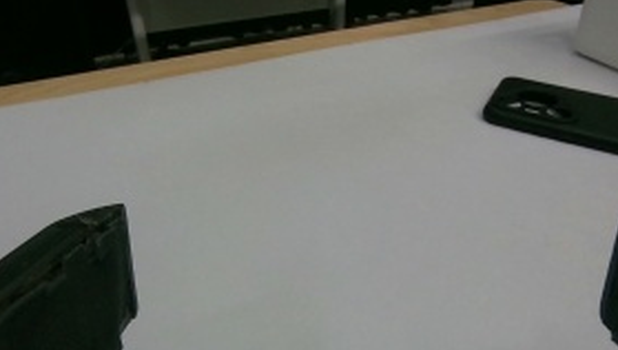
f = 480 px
[request] which one is more distant the surface at (313, 342) or the surface at (521, 249)
[reply] the surface at (521, 249)
[request] I want to know how far the surface at (5, 69) is from the camera.
[reply] about 1757 mm
[request] What is the distance between the surface at (297, 322) and the surface at (162, 32), measured point to point?
[reply] about 1716 mm
[request] I want the one farther from the camera, the surface at (162, 32) or the surface at (1, 200).
[reply] the surface at (162, 32)
[request] Which is nearer to us in this shot, the surface at (297, 322) or the surface at (581, 36)?
[reply] the surface at (297, 322)
[request] Kindly provide the distance between the surface at (1, 200) and the surface at (581, 36).
[reply] about 492 mm
